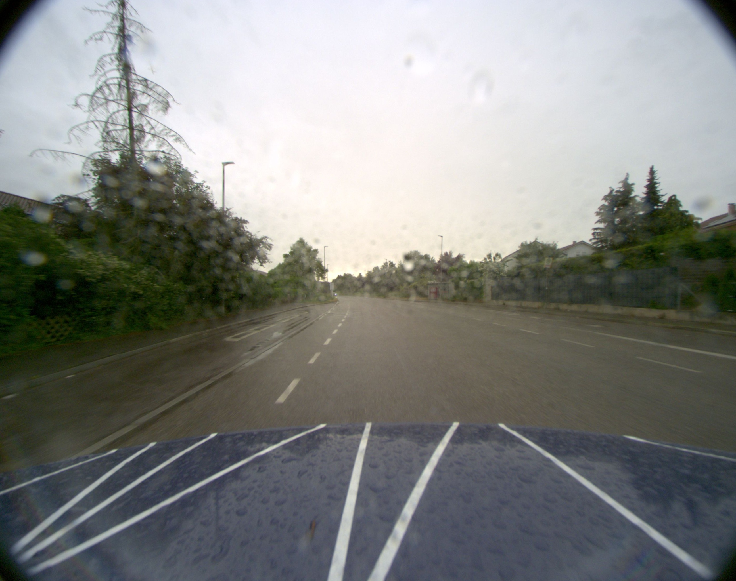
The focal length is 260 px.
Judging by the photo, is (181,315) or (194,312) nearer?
(181,315)

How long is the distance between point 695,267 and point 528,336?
748 centimetres

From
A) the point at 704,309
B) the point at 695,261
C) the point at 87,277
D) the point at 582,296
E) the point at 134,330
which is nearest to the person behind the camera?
the point at 87,277

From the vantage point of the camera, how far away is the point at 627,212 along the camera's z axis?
19590 mm

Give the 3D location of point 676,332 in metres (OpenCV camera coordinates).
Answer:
(9.97, 1.25, 8.38)

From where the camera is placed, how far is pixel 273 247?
12785 mm

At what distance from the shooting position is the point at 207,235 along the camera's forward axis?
1132 centimetres

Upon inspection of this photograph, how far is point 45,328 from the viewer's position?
626cm

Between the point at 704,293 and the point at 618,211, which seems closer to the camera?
the point at 704,293

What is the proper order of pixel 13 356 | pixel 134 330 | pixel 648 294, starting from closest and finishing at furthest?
1. pixel 13 356
2. pixel 134 330
3. pixel 648 294

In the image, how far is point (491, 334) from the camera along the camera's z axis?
932 centimetres

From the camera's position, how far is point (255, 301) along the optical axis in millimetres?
18075

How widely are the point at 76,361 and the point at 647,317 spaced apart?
61.6ft

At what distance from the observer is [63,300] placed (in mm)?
6922

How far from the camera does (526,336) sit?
8.79 metres

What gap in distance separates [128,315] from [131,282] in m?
1.15

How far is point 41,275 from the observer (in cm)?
699

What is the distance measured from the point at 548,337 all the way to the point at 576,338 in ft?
2.61

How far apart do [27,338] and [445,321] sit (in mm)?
13752

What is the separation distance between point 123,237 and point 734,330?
69.2 feet

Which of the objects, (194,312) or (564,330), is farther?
(194,312)

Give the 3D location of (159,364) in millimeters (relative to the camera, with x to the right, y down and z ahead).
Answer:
(-4773, 1621, 5874)

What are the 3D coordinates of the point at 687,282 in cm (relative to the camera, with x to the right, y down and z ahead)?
(1227, -42, 996)
